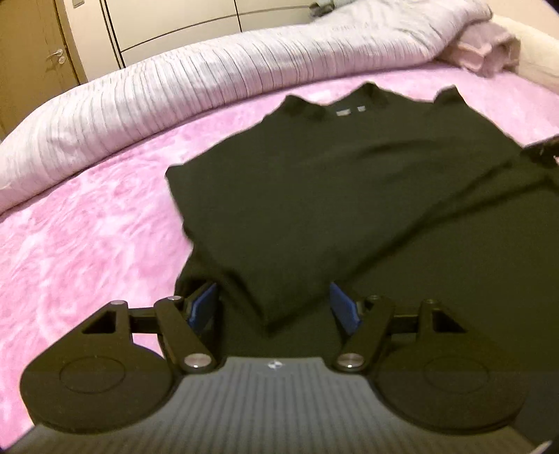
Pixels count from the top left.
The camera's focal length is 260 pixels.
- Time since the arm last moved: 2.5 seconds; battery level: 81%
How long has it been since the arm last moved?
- 2.5 seconds
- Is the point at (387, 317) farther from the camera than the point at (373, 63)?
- no
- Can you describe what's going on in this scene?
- A black garment lies partly folded on a bed with a pink and white patterned sheet. A pale striped quilt is rolled up along the far side, with furniture behind it. Two black gripper parts show at the bottom of the view.
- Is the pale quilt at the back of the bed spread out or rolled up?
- It is rolled up.
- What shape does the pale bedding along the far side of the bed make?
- It makes a long, curved tube shape.
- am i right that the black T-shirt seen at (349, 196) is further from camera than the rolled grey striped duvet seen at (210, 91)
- no
